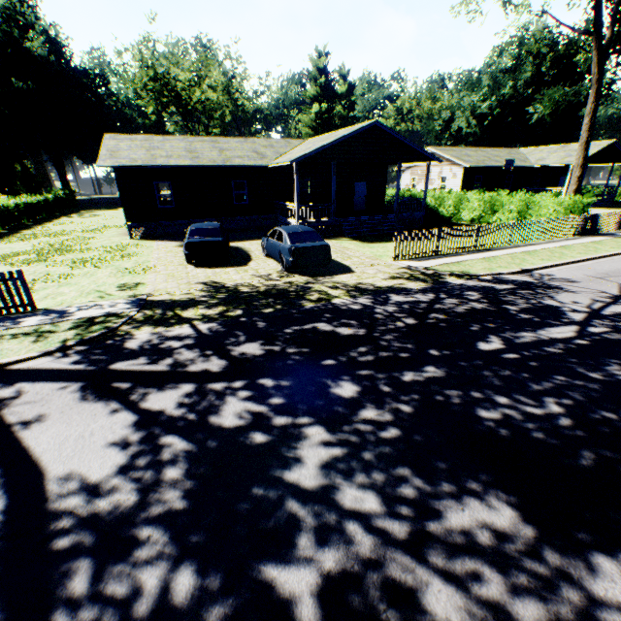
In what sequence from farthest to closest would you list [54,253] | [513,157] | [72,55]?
[72,55] > [513,157] > [54,253]

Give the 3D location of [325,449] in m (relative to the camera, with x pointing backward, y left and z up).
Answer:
(-4.42, -0.21, -1.98)

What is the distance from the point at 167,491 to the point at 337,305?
656 centimetres

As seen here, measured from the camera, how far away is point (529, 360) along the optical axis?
6.44 meters

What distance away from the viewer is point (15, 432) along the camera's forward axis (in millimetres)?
4836

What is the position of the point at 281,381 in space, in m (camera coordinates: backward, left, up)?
(-5.90, 0.54, -1.35)

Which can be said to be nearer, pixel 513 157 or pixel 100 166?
pixel 100 166

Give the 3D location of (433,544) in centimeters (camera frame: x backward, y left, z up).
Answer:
(-326, -129, -246)

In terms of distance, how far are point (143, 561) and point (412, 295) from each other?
9008 millimetres

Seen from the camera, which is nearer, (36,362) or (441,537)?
(441,537)

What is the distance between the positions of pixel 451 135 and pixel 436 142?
3.64 meters

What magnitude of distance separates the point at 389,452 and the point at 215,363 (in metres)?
3.89

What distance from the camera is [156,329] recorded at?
26.5ft

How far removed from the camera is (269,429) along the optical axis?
4789 mm

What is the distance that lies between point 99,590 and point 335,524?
7.71 ft

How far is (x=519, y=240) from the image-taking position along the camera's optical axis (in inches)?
664

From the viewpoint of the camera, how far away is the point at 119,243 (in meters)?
19.8

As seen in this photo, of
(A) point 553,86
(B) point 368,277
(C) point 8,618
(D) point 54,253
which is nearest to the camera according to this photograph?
(C) point 8,618

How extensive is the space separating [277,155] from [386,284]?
55.2 feet

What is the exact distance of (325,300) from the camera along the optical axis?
31.9 ft

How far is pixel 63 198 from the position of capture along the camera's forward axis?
42.6 meters

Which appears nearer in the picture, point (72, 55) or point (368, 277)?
point (368, 277)

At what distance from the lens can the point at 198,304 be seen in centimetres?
955
